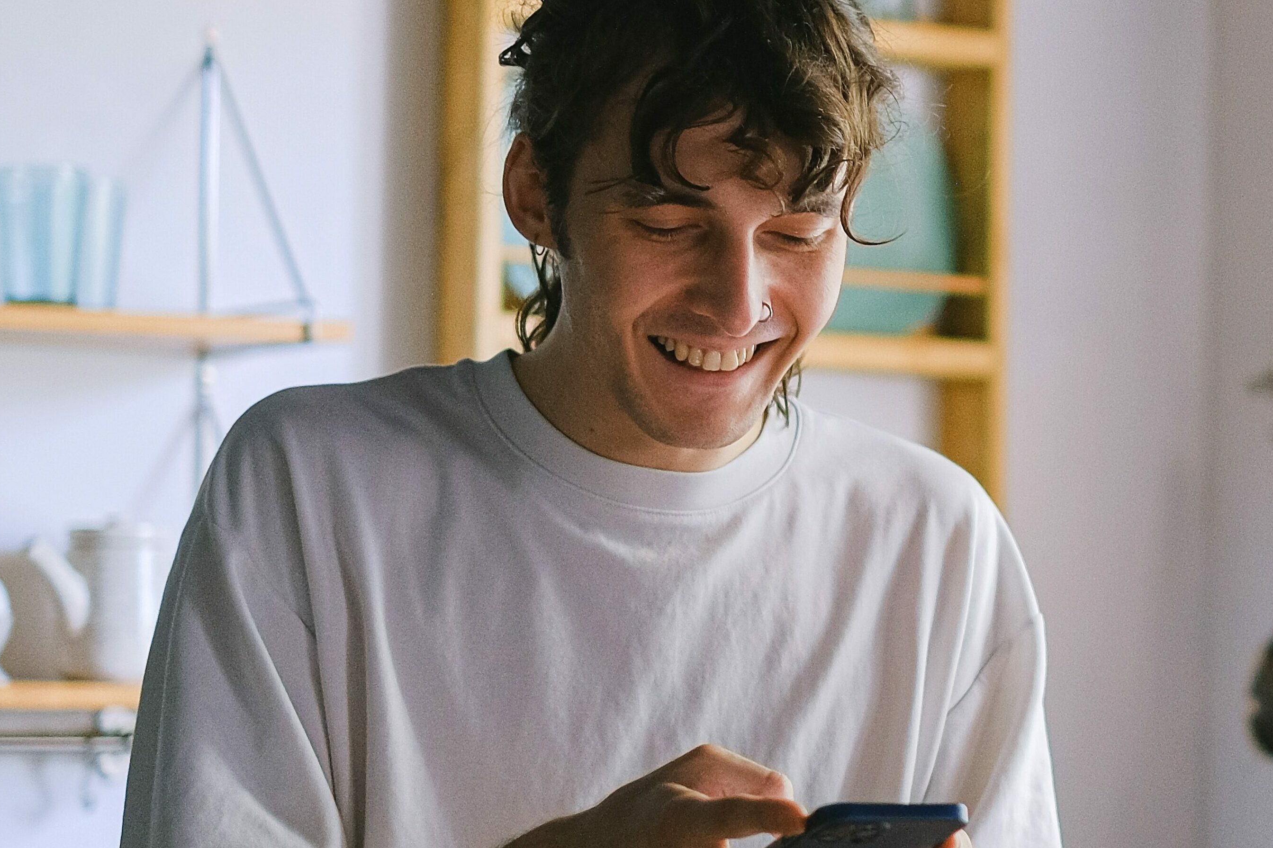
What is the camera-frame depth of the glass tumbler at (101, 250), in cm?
244.1
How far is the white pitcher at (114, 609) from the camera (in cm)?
239.3
